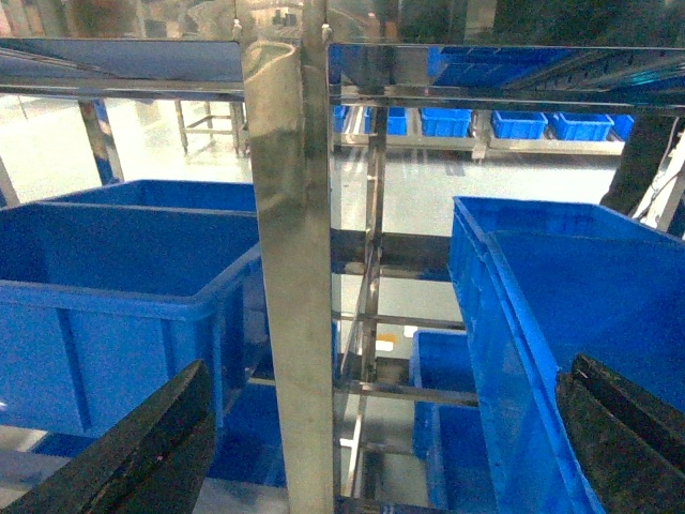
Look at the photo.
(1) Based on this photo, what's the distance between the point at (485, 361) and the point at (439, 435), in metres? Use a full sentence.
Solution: The actual distance between the point at (485, 361) and the point at (439, 435) is close to 0.386 metres.
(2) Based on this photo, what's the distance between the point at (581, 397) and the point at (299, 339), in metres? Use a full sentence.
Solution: The actual distance between the point at (581, 397) and the point at (299, 339) is close to 0.176 metres.
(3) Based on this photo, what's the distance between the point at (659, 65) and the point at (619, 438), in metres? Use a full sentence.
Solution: The actual distance between the point at (659, 65) and the point at (619, 438) is close to 0.262 metres.
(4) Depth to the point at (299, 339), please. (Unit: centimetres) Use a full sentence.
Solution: The z-distance from the camera to the point at (299, 339) is 24.9 centimetres.
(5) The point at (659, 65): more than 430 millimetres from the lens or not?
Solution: no
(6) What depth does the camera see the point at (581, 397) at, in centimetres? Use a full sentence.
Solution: The point at (581, 397) lies at roughly 9.3 centimetres from the camera.
